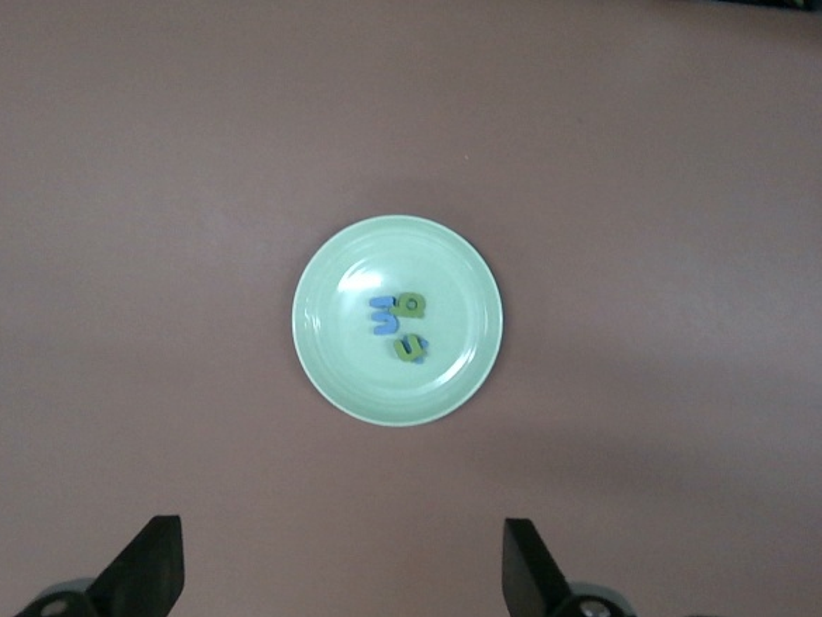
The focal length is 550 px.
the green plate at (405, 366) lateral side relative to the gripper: right
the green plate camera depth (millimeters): 544
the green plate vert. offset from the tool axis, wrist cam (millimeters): 6 up
